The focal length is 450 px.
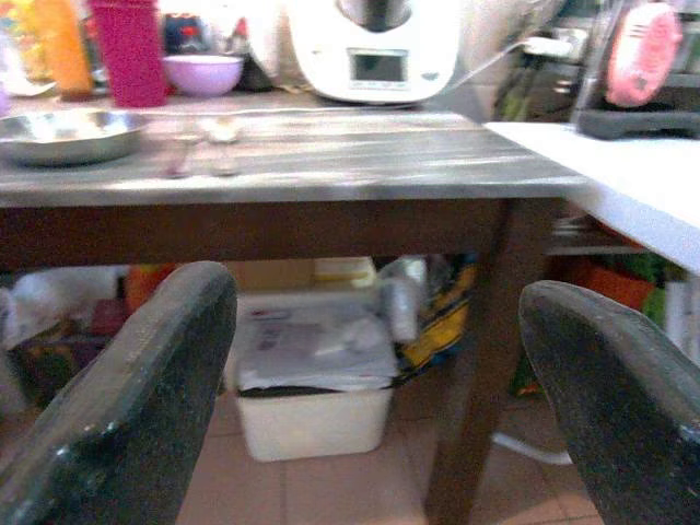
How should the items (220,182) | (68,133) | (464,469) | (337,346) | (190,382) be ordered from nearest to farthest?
(190,382) < (220,182) < (68,133) < (464,469) < (337,346)

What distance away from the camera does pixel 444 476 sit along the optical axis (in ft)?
2.462

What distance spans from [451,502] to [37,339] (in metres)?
0.921

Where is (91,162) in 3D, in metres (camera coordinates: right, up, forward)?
(-0.259, 0.100, 0.436)

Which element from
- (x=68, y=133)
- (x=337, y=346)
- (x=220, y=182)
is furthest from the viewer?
(x=337, y=346)

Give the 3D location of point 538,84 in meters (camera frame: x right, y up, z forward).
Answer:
(0.381, 0.366, 0.900)

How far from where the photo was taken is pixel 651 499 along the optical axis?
63 mm

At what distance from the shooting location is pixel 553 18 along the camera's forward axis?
848mm

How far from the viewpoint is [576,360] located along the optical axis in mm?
80

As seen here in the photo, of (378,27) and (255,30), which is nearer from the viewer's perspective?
(378,27)

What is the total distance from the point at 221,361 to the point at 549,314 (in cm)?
6.8

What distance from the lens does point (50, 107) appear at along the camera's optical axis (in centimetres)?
69.6

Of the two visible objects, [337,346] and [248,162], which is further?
[337,346]

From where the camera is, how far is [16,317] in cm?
93.8

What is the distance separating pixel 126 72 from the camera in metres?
0.686

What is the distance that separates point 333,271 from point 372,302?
11.6 cm

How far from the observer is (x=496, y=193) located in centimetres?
44.3

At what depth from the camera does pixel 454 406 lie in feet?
2.241

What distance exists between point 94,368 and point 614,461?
8.1 centimetres

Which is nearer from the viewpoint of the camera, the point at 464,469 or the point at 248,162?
the point at 248,162

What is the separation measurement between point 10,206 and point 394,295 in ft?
2.419

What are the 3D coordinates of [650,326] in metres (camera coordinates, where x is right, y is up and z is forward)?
(0.050, -0.011, 0.073)

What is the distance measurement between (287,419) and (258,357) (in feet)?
0.461
